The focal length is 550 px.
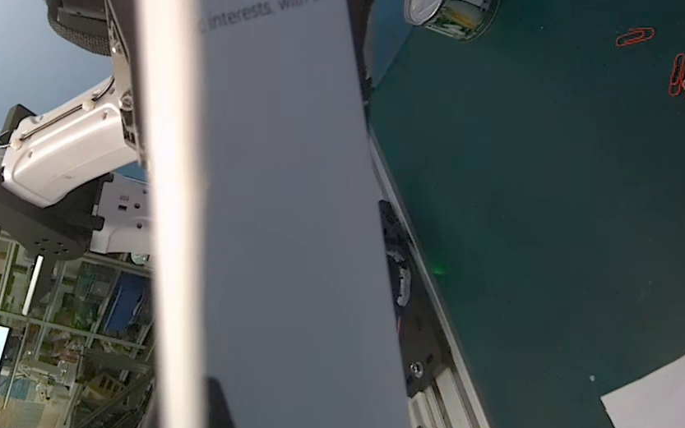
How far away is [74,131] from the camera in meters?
0.428

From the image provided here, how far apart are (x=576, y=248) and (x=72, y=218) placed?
0.420 meters

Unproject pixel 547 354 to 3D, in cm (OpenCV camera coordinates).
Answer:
(14.3, 9.3, 51.1)

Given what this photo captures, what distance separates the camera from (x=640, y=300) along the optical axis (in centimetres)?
45.7

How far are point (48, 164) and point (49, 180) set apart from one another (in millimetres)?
17

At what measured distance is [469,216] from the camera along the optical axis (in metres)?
0.611

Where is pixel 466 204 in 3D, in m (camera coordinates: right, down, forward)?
(0.113, -0.014, 0.616)

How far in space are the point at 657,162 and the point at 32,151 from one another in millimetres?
478

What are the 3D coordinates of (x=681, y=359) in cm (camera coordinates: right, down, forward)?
(19.0, 7.4, 42.9)

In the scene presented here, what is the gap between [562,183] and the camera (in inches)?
20.69

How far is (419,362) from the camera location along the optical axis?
2.041 feet

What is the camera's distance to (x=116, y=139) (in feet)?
1.388

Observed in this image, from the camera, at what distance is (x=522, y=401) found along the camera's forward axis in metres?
0.522

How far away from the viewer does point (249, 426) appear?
10.0 cm

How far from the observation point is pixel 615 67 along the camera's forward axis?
0.500m

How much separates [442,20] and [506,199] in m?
0.186
